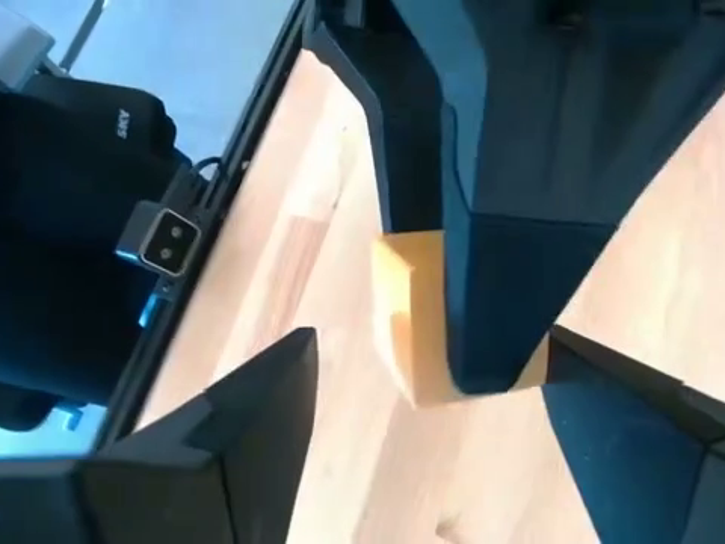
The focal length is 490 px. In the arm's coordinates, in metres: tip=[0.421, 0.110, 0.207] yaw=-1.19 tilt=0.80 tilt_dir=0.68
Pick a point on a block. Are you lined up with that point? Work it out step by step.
Block: pixel (410, 309)
Spot straight below the gripper: (428, 355)
Gap right in the image ≈ 0.001 m
Gap up in the image ≈ 0.004 m
Image right, in the arm's axes = (cos(yaw), sin(yaw)) = (cos(-1.19), sin(-1.19)) = (0.372, -0.928)
Image up, in the arm's axes = (-sin(yaw), cos(yaw)) = (0.928, 0.372)
Move = gap right × image right + gap up × image up = 0.001 × (0.372, -0.928) + 0.004 × (0.928, 0.372) = (0.004, 0.001) m
Target = tip + move = (0.421, 0.110) + (0.004, 0.001) = (0.425, 0.111) m
Distance to move = √(0.004² + 0.001²) = 0.004 m
Lined up (within 0.02 m)? 0.004 < 0.02, so yes
